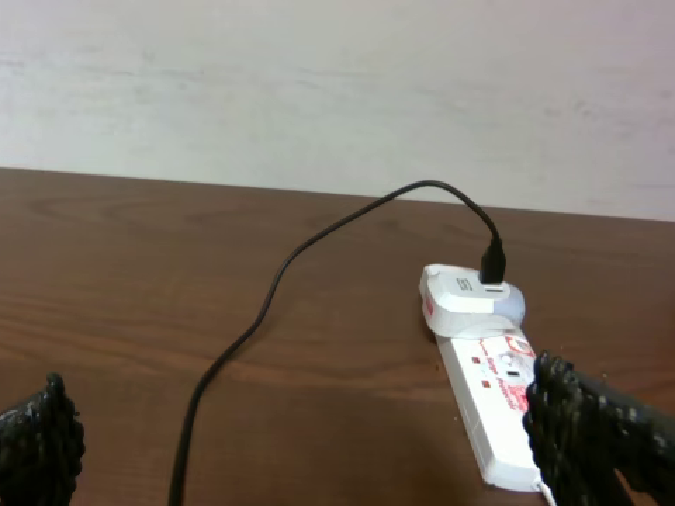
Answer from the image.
Give me the direct distance from the spot at pixel (x=118, y=187) to the spot at pixel (x=551, y=398). Answer in centimeters. Format: JSON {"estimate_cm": 59.3}
Does the camera see the spot at pixel (x=543, y=342) from a shorter distance than the spot at pixel (x=551, y=398)? Format: JSON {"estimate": false}
what is distance between the spot at pixel (x=543, y=342) and the spot at pixel (x=272, y=259)
Answer in centimeters. Format: JSON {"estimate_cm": 25.4}
Using depth, how far is the spot at pixel (x=187, y=485) from the spot at pixel (x=273, y=401), in centimeters? Format: JSON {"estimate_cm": 7.7}
How far is the spot at pixel (x=273, y=401) from where the picture was taken, in centimeters? Format: JSON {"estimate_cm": 30.6}
What is the distance between the camera and the spot at pixel (x=118, y=187), in centimeters? Format: JSON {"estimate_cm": 57.1}
